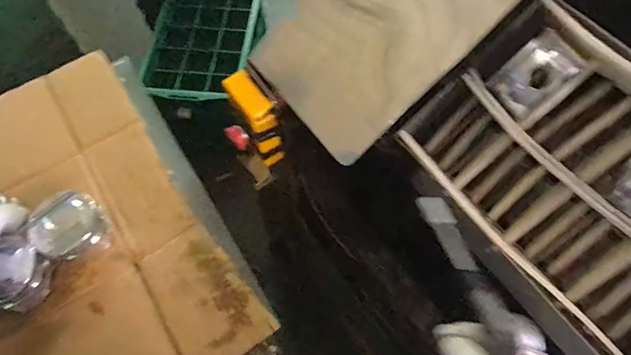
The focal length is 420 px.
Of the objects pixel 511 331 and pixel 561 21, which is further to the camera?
pixel 561 21

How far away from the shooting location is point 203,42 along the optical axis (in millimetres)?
1386

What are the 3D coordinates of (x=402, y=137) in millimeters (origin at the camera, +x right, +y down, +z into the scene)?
(104, -48, 502)

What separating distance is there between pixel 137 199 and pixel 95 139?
0.399 feet

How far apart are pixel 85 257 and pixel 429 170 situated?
46.0 centimetres

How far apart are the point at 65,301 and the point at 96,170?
7.42 inches

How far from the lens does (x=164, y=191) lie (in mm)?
617

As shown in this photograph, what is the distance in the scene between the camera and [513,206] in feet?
1.662

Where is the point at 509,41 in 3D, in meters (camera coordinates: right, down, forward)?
(0.221, -0.155, 0.483)

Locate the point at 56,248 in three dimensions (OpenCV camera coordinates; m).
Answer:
(-0.322, 0.088, 0.520)

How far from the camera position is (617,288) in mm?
456

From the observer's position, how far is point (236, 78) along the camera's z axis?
0.545 m

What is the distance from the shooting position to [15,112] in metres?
0.723

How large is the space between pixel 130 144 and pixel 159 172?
0.066 metres

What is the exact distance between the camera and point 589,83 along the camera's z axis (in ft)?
1.564

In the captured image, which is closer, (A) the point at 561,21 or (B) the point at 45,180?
(A) the point at 561,21

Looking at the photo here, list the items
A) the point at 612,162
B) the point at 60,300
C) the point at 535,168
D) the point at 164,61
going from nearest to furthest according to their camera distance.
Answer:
1. the point at 612,162
2. the point at 535,168
3. the point at 60,300
4. the point at 164,61

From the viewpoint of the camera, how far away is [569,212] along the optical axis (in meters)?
0.477

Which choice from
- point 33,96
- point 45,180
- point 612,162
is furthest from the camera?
point 33,96

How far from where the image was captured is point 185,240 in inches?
22.97

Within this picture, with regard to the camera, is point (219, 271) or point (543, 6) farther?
point (219, 271)

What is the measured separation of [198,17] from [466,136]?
44.91 inches

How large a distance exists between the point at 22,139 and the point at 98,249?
0.337 meters
